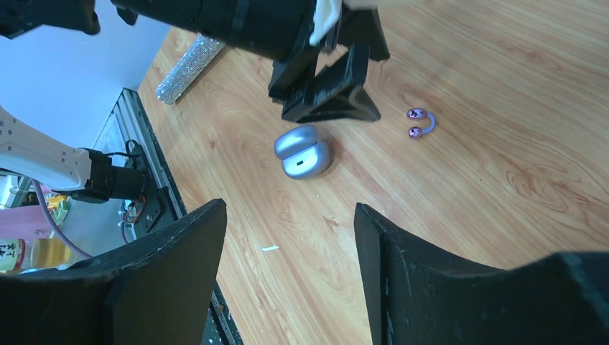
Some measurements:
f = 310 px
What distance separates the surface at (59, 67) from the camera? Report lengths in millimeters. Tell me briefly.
Approximately 679 millimeters.
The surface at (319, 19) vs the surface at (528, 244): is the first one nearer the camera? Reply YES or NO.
YES
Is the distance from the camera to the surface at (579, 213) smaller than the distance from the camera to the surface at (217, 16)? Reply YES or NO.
NO
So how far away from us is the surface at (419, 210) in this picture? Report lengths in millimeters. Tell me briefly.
Somewhere near 290 millimeters.
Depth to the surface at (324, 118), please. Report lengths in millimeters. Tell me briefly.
That's 249 millimeters.
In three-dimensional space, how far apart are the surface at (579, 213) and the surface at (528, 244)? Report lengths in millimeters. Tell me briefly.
Close to 40 millimeters.
